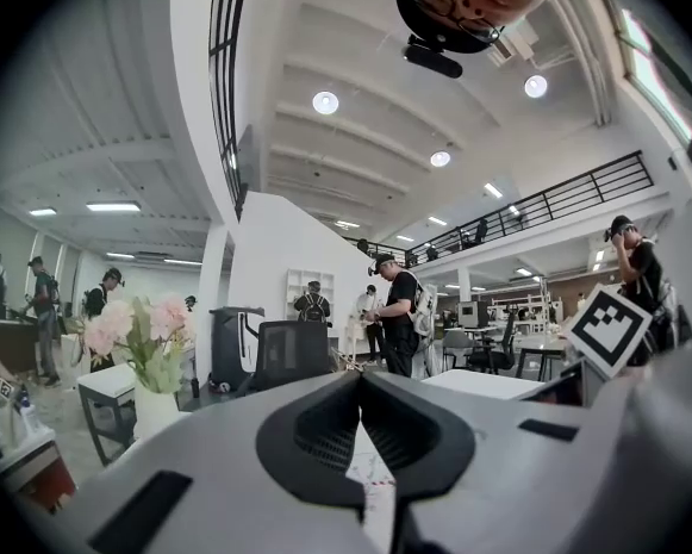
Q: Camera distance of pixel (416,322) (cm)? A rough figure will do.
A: 139 centimetres.
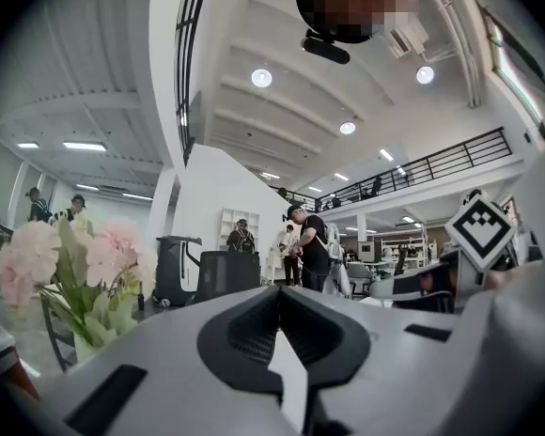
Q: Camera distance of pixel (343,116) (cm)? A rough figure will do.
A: 512 centimetres.
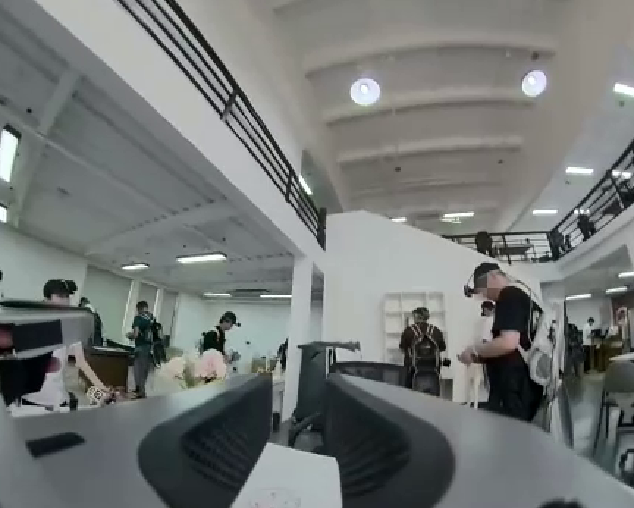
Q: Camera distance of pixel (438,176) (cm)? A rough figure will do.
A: 733 centimetres.
